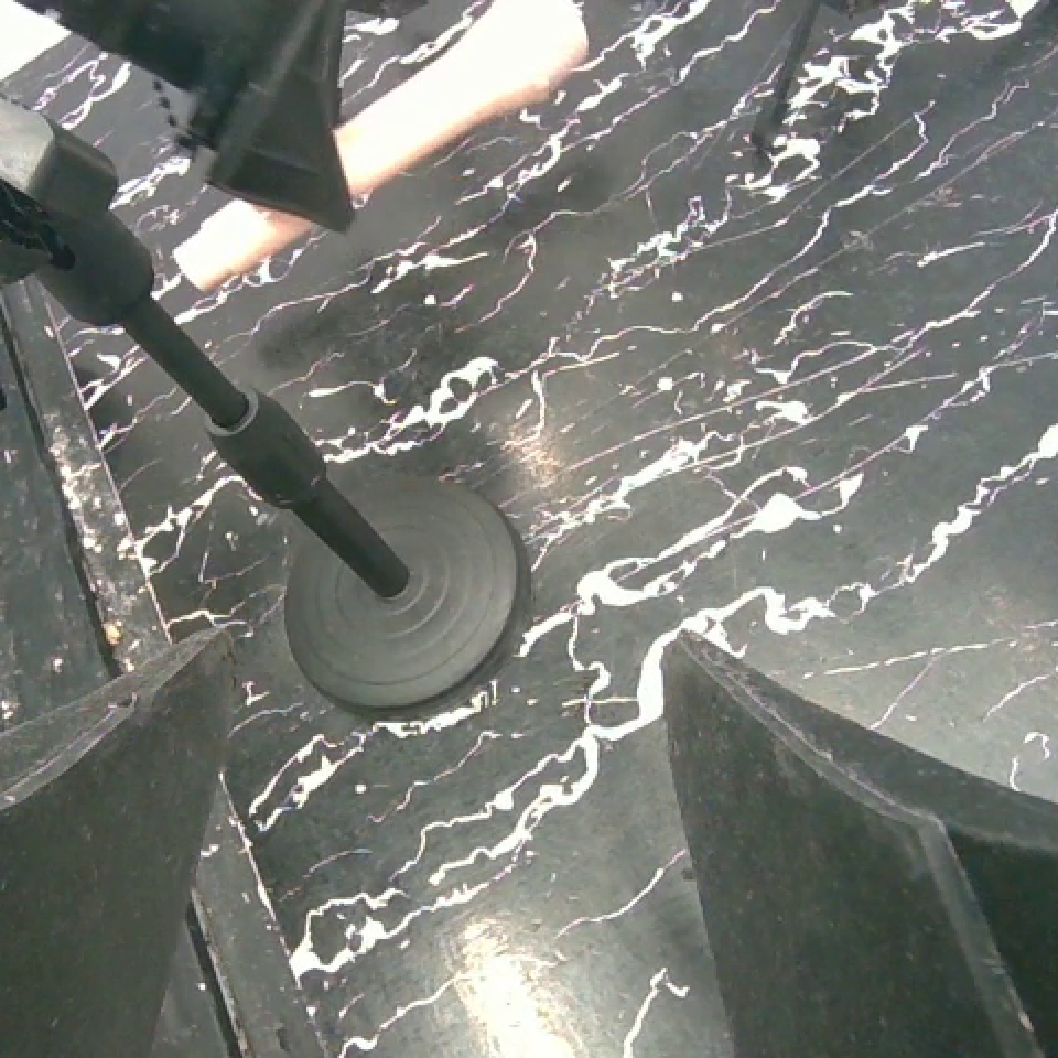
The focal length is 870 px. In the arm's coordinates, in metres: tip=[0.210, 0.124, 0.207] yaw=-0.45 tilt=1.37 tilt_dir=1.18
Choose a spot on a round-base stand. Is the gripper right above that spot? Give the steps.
Round-base stand: at (419, 649)
Going straight down, the gripper lands at: (603, 836)
Offset right in the picture ≈ -0.066 m
Offset up in the picture ≈ 0.074 m
Picture right, in the arm's axes = (cos(yaw), sin(yaw)) = (cos(-0.45), sin(-0.45)) = (0.900, -0.435)
Picture up, in the arm's axes = (-sin(yaw), cos(yaw)) = (0.435, 0.900)
Move = offset right × picture right + offset up × picture up = -0.066 × (0.900, -0.435) + 0.074 × (0.435, 0.900) = (-0.027, 0.095) m
Goal = tip + move = (0.210, 0.124) + (-0.027, 0.095) = (0.183, 0.219) m
Distance to move = √((-0.027)² + 0.095²) = 0.099 m
Lined up (within 0.02 m)? 0.099 ≥ 0.02, so no
